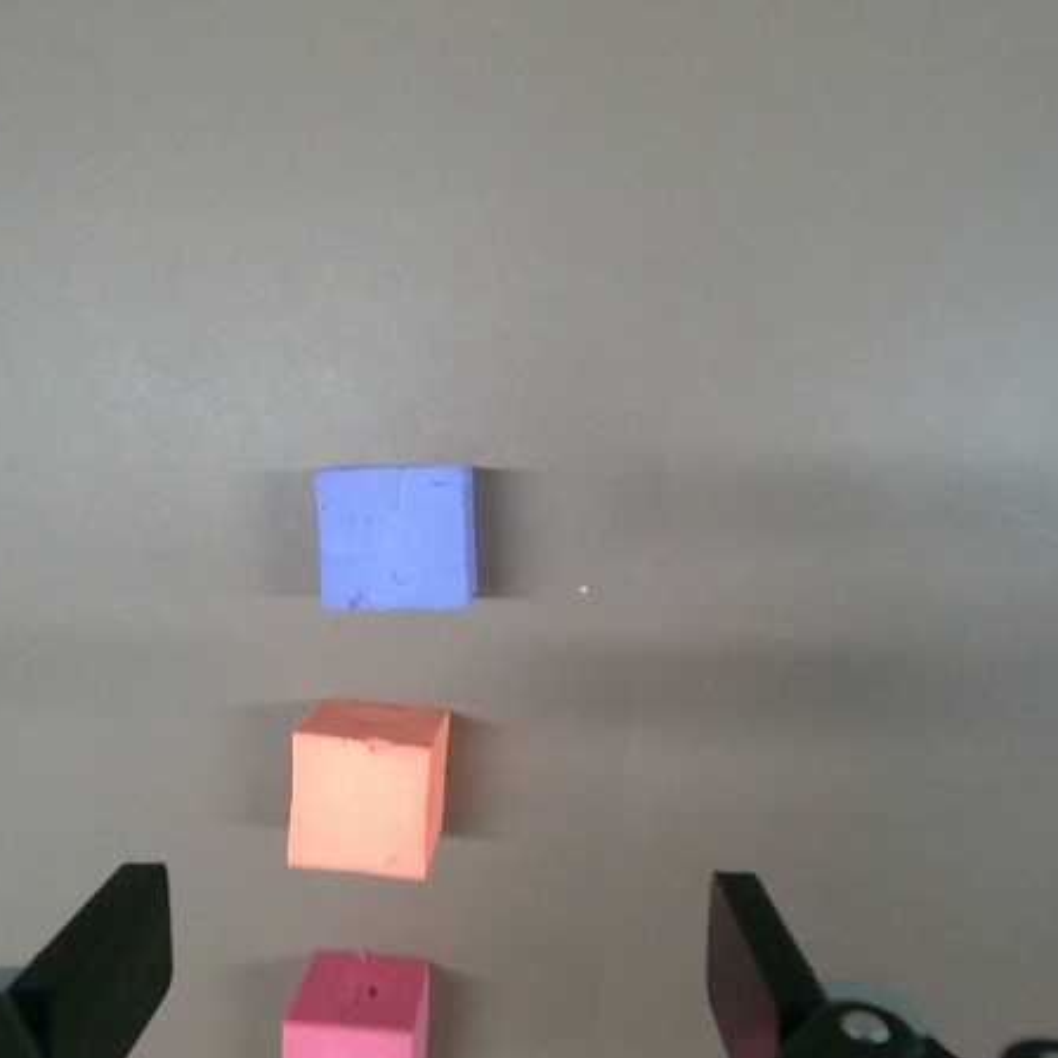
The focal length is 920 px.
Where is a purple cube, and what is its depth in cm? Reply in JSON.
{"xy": [393, 537], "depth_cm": 37.5}
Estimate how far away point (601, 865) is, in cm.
45.0
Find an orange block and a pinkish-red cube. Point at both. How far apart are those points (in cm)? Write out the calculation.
Orange block: pixel (367, 792), depth ≈ 39.0 cm
Pinkish-red cube: pixel (357, 1054), depth ≈ 41.0 cm
Offset across the image ≈ 12.4 cm
Depth offset = 41.0 − 39.0 = 2.0 cm
Straight-line distance = √(offset across the image² + depth offset²) = √(12.4² + 2.0²) = 12.6 cm
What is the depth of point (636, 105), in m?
0.400
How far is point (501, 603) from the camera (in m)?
0.434
